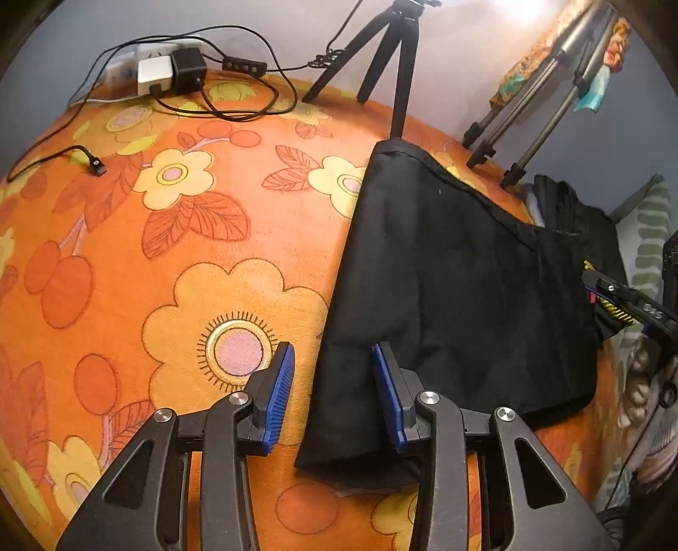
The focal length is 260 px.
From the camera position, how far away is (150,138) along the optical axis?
0.170 meters

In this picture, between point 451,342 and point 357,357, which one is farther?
point 451,342

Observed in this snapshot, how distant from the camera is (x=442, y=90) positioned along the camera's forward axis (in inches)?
11.71

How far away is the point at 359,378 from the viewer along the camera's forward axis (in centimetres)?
11.2

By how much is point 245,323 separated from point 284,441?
0.209ft

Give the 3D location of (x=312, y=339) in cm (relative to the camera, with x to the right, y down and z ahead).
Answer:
(-1.1, 3.2, 13.7)

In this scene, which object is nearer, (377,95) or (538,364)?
(538,364)

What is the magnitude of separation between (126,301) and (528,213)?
0.524m

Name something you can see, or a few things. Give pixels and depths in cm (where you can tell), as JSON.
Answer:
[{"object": "small black tripod", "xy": [382, 55]}, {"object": "black pants", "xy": [458, 288], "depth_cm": 16.0}, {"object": "orange flowered bedcover", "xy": [178, 263], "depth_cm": 13.3}]

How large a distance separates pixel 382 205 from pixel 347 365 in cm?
10.5

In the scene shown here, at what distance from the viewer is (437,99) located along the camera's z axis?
0.312m

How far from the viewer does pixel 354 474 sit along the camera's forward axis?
0.323 feet

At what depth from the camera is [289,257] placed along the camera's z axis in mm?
156

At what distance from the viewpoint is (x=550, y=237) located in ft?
0.736

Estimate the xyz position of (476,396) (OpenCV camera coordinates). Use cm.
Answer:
(8.3, 6.8, 12.4)

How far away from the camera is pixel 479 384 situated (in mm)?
129

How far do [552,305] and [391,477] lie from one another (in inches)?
8.79

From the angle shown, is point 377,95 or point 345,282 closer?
point 345,282
